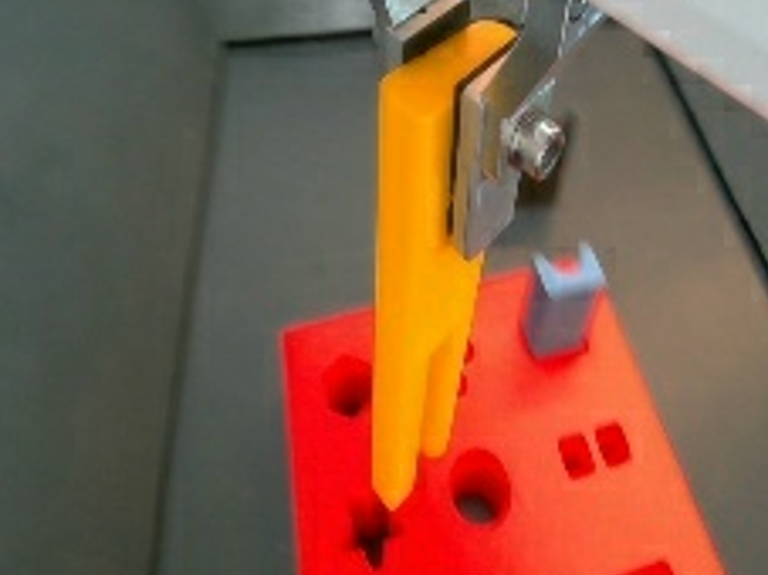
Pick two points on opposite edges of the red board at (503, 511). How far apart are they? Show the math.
True size ~ 22.8 cm
Edges: (299, 528), (687, 496)
Size in pixels = sqrt((687 - 299)**2 + (528 - 496)**2) = 389 px
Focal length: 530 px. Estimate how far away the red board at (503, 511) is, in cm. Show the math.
Depth = focal length * true size / size in pixels = 530 * 22.8 / 389 = 31.1 cm
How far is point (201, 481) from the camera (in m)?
0.36
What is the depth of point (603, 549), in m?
0.30
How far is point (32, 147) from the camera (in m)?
0.37
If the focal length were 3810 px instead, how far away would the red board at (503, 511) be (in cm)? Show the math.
Depth = focal length * true size / size in pixels = 3810 * 22.8 / 389 = 223.3 cm
